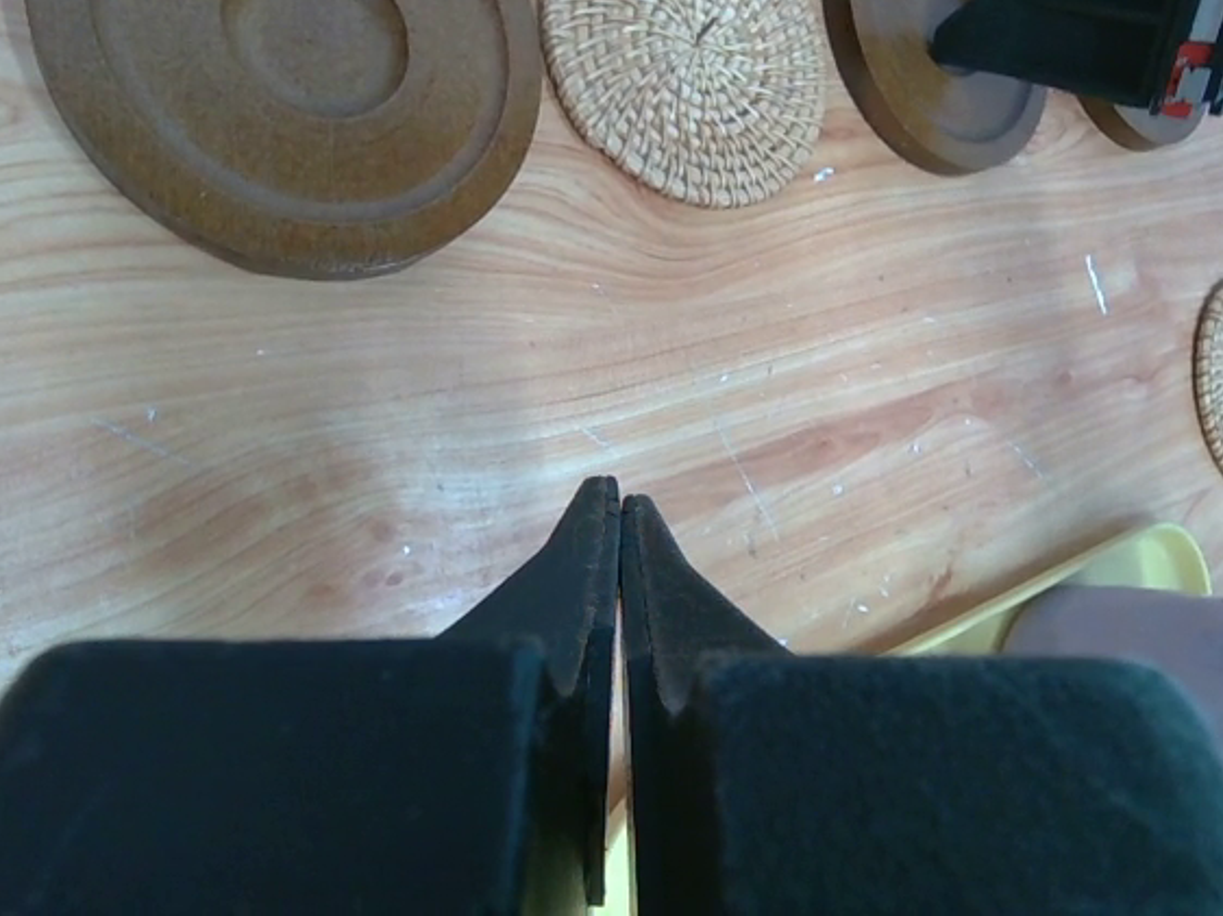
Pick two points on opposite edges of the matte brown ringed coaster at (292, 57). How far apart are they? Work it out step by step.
Actual size ≈ 10.6 cm
Edge pixels: (44, 75), (538, 75)
Apparent size = 538 − 44 = 494 px
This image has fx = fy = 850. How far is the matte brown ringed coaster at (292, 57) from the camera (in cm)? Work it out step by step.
Distance = focal length × actual size ÷ apparent size = 850 × 10.6 ÷ 494 = 18.2 cm
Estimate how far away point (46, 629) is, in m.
0.165
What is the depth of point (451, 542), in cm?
20.8
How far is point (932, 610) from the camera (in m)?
0.293
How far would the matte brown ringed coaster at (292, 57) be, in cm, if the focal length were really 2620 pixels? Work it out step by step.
Distance = focal length × actual size ÷ apparent size = 2620 × 10.6 ÷ 494 = 56.2 cm
